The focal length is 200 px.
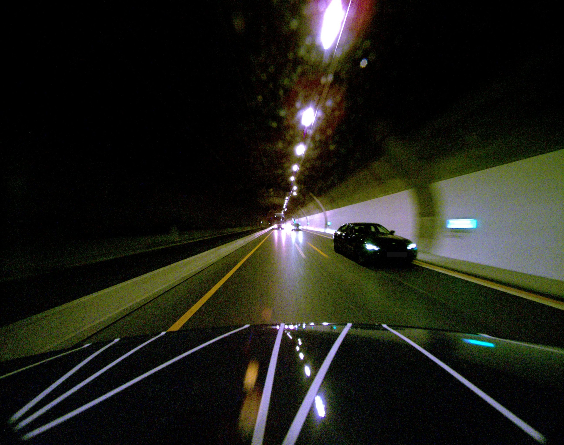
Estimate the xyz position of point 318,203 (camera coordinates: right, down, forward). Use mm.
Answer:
(5304, -3178, 30142)

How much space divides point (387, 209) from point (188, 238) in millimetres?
18874

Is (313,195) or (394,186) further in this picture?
(313,195)

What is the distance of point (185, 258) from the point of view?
10182 millimetres

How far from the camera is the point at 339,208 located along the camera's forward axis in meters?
21.5

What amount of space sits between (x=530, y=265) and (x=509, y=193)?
2.01m

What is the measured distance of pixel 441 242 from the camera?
8.05 m

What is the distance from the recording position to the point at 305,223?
53.4 meters

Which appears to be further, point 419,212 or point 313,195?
point 313,195

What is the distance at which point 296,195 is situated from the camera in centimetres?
3774

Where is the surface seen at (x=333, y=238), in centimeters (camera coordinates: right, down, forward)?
(254, 69, 1006)

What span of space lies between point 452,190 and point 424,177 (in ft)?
4.41

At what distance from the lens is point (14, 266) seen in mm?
7385

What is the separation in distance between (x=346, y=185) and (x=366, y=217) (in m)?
3.17

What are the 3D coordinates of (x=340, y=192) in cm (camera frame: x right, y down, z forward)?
(538, -303, 1846)

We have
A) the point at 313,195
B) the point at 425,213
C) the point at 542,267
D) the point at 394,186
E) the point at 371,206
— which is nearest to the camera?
the point at 542,267

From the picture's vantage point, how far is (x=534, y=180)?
5024mm

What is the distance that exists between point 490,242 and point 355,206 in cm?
1105

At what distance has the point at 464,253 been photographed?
6.99m

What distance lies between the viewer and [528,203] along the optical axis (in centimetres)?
521

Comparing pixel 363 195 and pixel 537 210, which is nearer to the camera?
pixel 537 210

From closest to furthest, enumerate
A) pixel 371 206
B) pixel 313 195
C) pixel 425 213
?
pixel 425 213 < pixel 371 206 < pixel 313 195

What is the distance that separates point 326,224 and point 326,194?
7.14 metres
